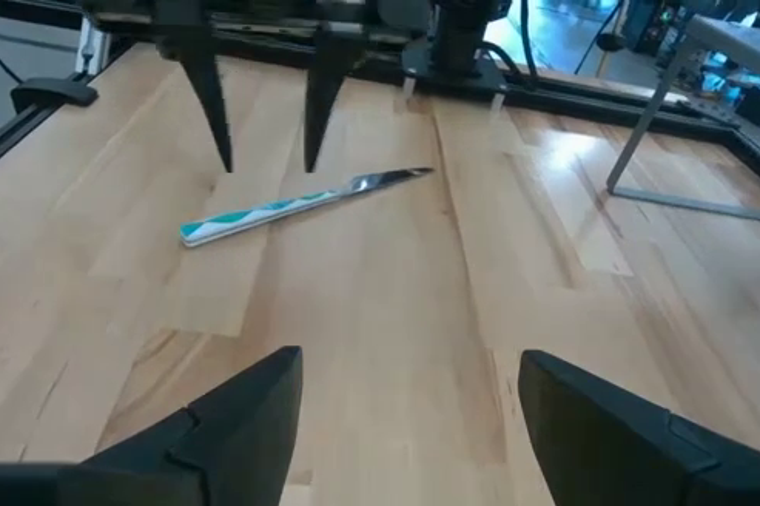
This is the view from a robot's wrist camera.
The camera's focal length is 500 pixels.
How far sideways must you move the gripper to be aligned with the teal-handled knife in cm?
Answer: My estimate is 7 centimetres to the left.
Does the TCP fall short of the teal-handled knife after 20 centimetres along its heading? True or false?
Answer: True.
